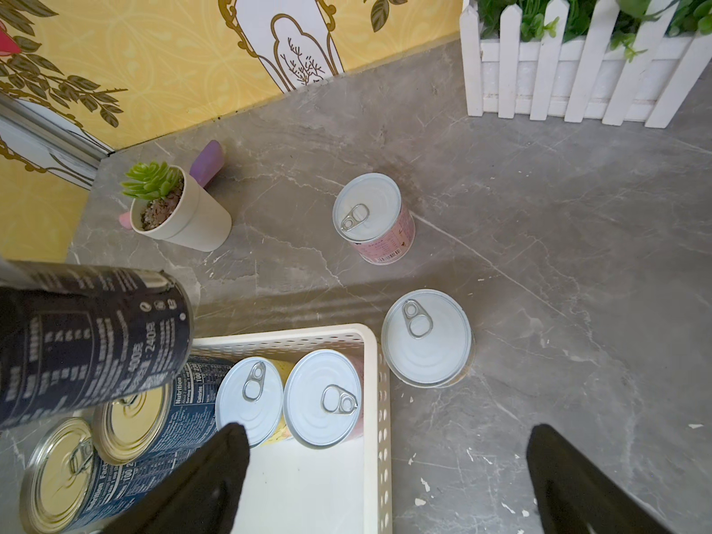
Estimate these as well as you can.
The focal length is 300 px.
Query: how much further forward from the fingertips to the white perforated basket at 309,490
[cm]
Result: approx. 11.1 centimeters
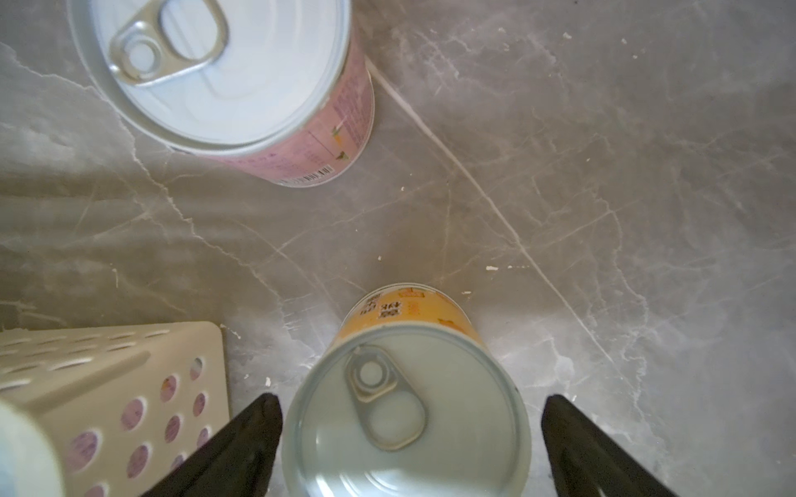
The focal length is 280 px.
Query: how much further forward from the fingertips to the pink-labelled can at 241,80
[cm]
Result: approx. 3.0 centimeters
